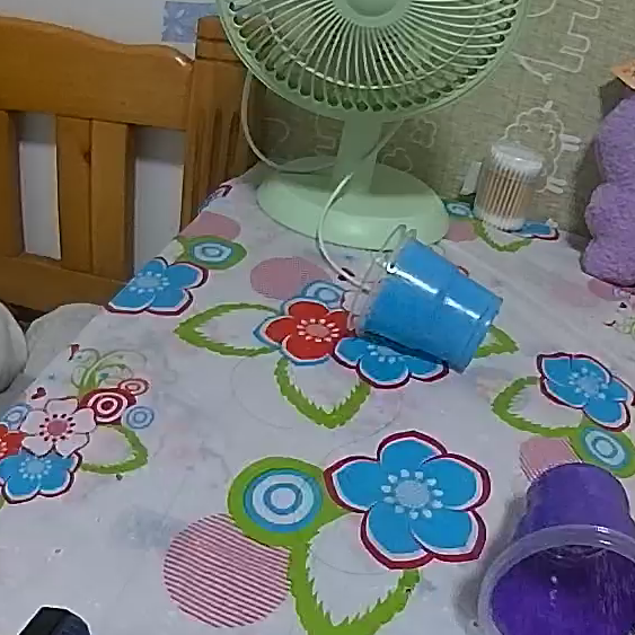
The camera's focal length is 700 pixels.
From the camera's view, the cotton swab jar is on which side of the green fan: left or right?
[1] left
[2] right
[2]

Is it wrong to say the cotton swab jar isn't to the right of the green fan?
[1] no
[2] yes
[2]

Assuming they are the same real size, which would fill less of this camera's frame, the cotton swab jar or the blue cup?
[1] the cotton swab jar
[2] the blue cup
[1]

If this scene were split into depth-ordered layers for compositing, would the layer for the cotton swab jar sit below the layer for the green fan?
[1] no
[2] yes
[2]

